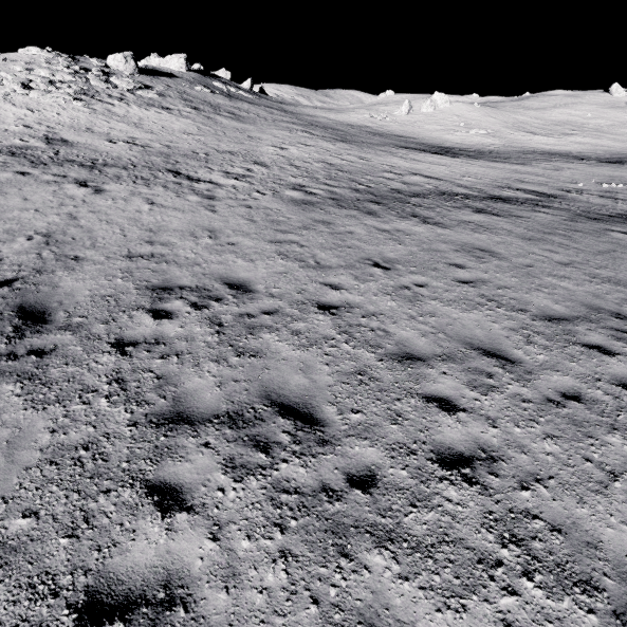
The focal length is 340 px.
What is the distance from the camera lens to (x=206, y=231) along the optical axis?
37.5 ft

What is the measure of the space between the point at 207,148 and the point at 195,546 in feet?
80.6

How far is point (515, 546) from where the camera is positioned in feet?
12.3

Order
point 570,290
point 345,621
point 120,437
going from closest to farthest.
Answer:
1. point 345,621
2. point 120,437
3. point 570,290

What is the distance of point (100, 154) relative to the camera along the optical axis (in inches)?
765

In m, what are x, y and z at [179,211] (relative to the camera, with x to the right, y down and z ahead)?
(-5.10, -3.87, 12.89)

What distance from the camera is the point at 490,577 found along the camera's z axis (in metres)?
3.50

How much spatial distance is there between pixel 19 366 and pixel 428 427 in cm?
669

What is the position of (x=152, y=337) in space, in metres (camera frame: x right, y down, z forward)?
(-3.07, 0.46, 6.52)

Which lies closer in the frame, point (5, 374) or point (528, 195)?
point (5, 374)

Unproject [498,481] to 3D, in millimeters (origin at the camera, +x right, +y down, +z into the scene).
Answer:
(2398, 2174, 4383)

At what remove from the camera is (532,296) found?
8629 millimetres

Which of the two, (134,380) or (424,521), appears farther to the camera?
(134,380)

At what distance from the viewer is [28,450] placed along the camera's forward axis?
4454mm

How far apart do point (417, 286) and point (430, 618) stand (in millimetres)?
6849

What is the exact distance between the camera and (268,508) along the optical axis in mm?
3992

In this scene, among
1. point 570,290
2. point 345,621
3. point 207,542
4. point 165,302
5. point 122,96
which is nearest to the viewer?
point 345,621

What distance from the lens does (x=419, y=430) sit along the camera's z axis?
499cm

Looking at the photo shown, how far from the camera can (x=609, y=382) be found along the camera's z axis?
606 cm

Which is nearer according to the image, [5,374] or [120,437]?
[120,437]

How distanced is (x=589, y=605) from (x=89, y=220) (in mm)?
14598

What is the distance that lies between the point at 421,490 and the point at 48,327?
7.17 metres

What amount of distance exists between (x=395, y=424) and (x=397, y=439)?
260 mm
